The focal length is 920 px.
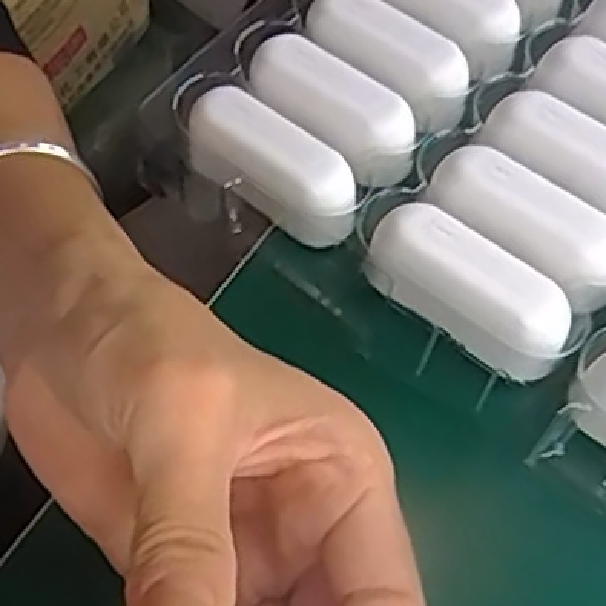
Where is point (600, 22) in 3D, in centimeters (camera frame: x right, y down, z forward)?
(10.1, -9.6, 32.5)

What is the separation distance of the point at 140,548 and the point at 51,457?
0.057 meters

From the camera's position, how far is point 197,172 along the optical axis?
0.300 meters

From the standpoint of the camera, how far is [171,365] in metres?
0.189

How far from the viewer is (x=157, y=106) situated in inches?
11.98

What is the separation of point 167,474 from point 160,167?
6.04 inches

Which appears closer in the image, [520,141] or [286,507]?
[286,507]

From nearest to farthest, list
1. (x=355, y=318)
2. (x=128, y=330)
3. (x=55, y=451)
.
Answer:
(x=128, y=330) < (x=55, y=451) < (x=355, y=318)

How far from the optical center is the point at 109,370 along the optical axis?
196mm

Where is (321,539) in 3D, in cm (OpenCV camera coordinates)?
(0.4, 5.3, 20.8)

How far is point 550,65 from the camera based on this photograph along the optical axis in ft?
1.029

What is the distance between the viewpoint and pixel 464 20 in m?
0.322

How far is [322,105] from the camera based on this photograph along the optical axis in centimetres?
30.3

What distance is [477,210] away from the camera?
0.283 metres

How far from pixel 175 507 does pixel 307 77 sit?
17.3cm

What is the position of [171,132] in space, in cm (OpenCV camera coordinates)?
(-4.4, -5.7, 30.4)

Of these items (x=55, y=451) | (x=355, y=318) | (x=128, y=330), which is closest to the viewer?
(x=128, y=330)

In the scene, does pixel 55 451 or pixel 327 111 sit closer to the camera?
pixel 55 451

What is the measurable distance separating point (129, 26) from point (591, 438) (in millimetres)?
841

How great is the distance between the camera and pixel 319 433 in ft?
0.688

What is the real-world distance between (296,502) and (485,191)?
12.3 centimetres

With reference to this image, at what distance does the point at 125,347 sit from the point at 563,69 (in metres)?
0.189

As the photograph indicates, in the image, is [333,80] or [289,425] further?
[333,80]
